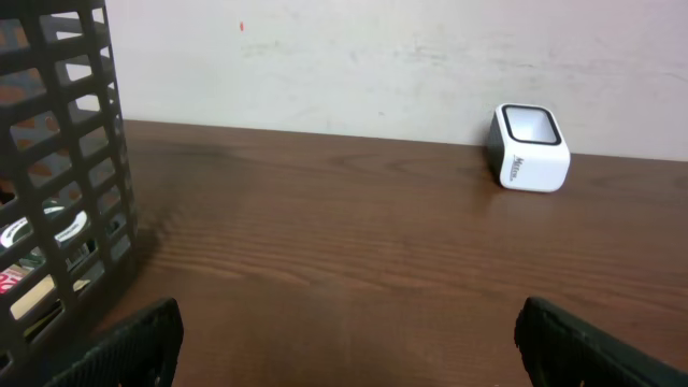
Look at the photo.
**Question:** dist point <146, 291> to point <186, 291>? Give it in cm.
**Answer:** 3.4 centimeters

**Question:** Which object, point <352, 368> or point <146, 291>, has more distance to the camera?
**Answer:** point <146, 291>

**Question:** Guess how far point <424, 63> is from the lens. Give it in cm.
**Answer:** 54.0 centimeters

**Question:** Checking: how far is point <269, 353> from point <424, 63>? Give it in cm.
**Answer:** 46.0 centimeters

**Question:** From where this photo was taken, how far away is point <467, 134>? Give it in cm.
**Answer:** 59.7 centimeters

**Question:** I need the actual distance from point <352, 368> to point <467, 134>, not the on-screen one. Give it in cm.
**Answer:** 45.8 centimeters

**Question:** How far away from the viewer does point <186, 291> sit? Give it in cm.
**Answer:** 30.5 centimeters

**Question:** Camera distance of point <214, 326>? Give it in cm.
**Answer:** 27.8 centimeters

